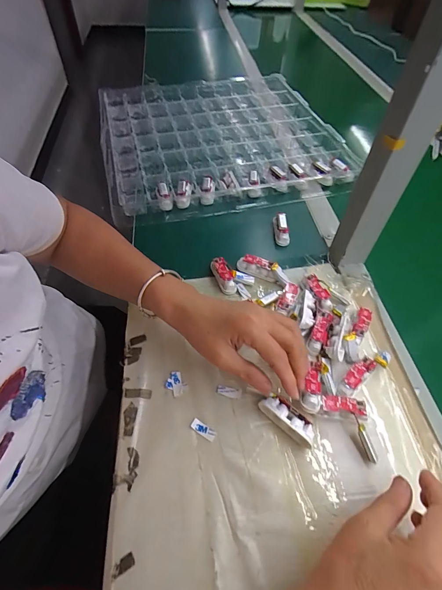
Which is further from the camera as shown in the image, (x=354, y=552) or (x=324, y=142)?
(x=324, y=142)

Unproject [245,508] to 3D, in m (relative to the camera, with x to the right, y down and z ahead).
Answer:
(0.022, 0.193, 0.285)

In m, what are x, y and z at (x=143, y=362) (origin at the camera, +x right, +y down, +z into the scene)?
(-0.090, 0.078, 0.369)

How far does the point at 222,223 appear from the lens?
0.537m

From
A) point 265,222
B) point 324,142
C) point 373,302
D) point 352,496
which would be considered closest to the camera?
point 352,496

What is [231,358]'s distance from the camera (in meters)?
0.305

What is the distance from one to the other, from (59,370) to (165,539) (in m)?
0.234

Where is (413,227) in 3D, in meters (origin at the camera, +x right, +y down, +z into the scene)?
(0.429, -0.151, 0.703)

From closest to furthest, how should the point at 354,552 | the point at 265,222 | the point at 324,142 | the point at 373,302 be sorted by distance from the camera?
the point at 354,552 → the point at 373,302 → the point at 265,222 → the point at 324,142

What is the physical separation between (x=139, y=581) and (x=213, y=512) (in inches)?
2.97

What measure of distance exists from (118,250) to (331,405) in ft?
0.936

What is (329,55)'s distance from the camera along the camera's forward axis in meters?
1.191

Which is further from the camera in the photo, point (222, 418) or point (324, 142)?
point (324, 142)

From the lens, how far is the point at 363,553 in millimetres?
213

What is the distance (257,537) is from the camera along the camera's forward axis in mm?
273

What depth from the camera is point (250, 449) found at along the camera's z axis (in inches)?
12.45

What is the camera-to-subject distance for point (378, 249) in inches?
31.61

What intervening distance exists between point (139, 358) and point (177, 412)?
80 mm

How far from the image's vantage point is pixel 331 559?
0.221m

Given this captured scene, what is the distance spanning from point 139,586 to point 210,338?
8.12 inches

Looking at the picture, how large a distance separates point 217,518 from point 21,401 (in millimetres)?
207

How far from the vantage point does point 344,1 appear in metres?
1.570

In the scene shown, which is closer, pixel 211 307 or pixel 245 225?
pixel 211 307
